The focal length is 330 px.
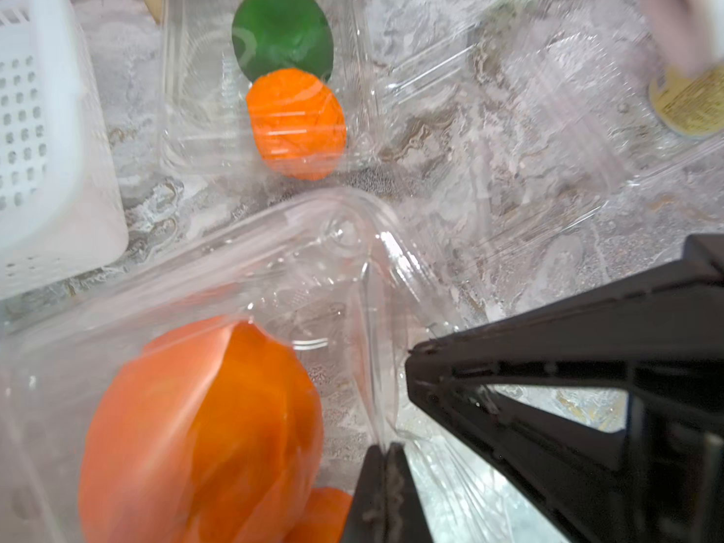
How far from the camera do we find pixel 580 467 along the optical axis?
84mm

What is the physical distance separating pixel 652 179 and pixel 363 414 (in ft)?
1.018

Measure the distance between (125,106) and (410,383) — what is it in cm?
30.6

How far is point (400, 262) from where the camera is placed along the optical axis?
24.8cm

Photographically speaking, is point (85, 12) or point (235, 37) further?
point (85, 12)

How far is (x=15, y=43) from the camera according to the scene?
0.904 ft

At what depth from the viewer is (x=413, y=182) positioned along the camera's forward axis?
26.5 centimetres

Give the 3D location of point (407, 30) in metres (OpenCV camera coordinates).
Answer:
(0.044, -0.213, 0.309)

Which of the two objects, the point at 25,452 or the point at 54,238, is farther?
the point at 25,452

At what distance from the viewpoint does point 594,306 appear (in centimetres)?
7.6

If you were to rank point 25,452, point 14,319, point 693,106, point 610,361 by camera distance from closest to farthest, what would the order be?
1. point 610,361
2. point 25,452
3. point 14,319
4. point 693,106

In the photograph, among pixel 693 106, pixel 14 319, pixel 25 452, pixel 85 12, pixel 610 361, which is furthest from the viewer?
pixel 85 12

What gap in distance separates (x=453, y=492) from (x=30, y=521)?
0.245 meters

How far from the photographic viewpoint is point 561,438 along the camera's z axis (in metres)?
0.091

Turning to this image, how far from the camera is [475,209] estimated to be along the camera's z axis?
10.27 inches

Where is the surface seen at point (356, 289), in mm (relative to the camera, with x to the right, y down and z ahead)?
(-3, 12, 242)

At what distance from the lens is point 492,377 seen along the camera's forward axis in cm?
8.3

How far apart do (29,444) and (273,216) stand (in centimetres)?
19.2

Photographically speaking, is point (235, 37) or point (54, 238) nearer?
point (54, 238)

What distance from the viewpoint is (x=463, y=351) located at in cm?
9.0

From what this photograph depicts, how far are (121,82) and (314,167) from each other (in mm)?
183

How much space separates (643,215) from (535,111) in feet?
0.414

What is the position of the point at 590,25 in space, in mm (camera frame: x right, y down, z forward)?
(235, -236, 321)
